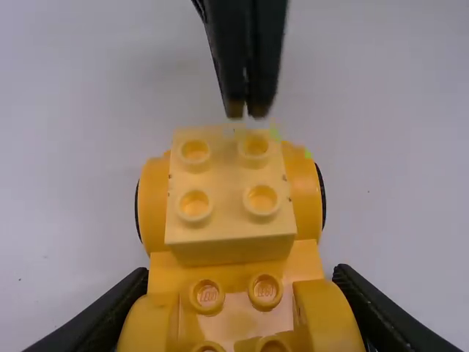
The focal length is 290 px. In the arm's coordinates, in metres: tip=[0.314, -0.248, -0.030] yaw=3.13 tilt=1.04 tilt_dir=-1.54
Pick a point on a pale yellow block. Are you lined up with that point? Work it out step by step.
Pale yellow block: at (228, 221)
Where the gripper would land if it went straight down: (242, 282)
Gap right in the picture: about -0.001 m
Gap up in the picture: about 0.006 m
Picture right, in the arm's axes = (cos(yaw), sin(yaw)) = (cos(3.13), sin(3.13)) = (-1.000, 0.012)
Picture up, in the arm's axes = (-sin(yaw), cos(yaw)) = (-0.012, -1.000)
Move = gap right * picture right + gap up * picture up = -0.001 * (-1.000, 0.012) + 0.006 * (-0.012, -1.000) = (0.001, -0.006) m
New position = tip + move = (0.314, -0.248) + (0.001, -0.006) = (0.315, -0.254) m
Length of the move = sqrt(0.001^2 + (-0.006)^2) = 0.006 m
Lined up (within 0.02 m)? 0.006 < 0.02, so yes
